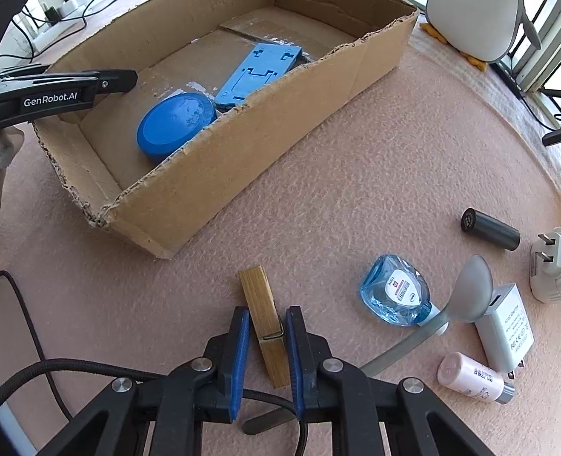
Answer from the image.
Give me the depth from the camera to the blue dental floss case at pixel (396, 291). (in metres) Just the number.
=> 0.11
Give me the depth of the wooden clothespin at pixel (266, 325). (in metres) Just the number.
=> 0.12
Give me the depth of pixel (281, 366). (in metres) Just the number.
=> 0.11
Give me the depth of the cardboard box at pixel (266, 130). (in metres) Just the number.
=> 0.11
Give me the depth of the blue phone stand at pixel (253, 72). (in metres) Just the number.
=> 0.16
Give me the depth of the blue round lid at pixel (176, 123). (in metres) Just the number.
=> 0.13
